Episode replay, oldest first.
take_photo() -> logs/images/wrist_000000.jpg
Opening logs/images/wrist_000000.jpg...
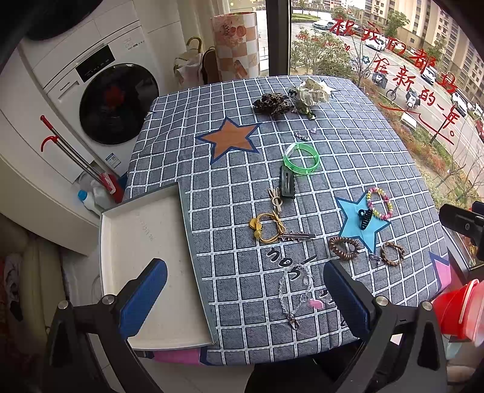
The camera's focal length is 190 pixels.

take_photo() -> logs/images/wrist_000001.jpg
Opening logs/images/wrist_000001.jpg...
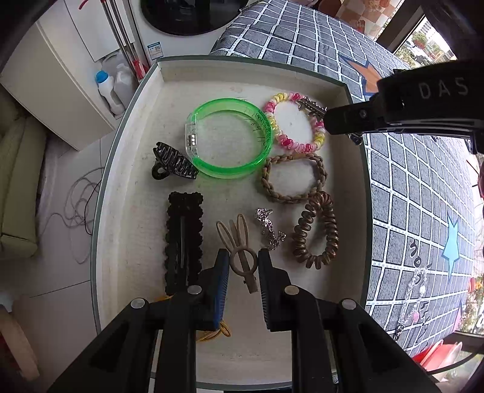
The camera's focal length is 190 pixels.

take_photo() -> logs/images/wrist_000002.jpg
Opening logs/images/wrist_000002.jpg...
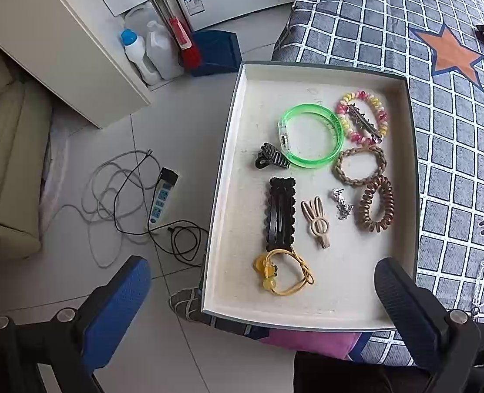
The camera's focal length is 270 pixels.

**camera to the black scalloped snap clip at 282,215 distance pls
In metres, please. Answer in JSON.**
{"answer_m": 0.285}

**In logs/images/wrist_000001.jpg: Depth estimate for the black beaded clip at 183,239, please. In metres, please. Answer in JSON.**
{"answer_m": 0.136}

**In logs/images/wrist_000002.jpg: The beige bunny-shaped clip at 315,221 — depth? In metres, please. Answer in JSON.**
{"answer_m": 0.280}

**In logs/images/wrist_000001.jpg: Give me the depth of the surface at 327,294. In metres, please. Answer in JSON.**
{"answer_m": 0.143}

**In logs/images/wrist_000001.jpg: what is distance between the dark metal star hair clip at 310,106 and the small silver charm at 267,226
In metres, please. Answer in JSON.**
{"answer_m": 0.106}

